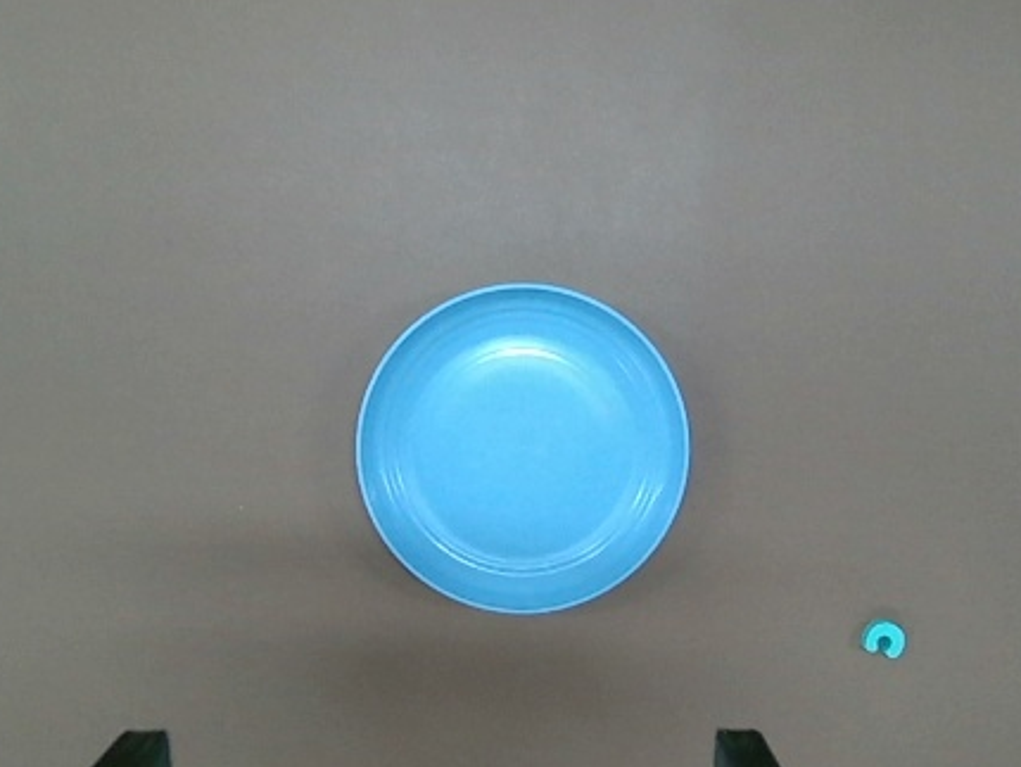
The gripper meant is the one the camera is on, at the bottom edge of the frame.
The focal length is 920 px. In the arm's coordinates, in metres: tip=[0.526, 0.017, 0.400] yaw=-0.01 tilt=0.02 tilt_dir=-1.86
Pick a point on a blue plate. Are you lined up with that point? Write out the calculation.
Blue plate: at (525, 440)
Where the gripper would land: (491, 433)
Gap right in the picture ~ 0.022 m
Gap up in the picture ~ -0.005 m
Picture right, in the arm's axes = (cos(yaw), sin(yaw)) = (cos(-0.01), sin(-0.01)) = (1.000, -0.010)
Picture up, in the arm's axes = (-sin(yaw), cos(yaw)) = (0.010, 1.000)
Move = gap right * picture right + gap up * picture up = 0.022 * (1.000, -0.010) + (-0.005) * (0.010, 1.000) = (0.022, -0.005) m
Goal = tip + move = (0.526, 0.017) + (0.022, -0.005) = (0.548, 0.012) m
Length of the move = sqrt(0.022**2 + (-0.005)**2) = 0.023 m
Lined up (within 0.02 m)? 0.023 >= 0.02, so no
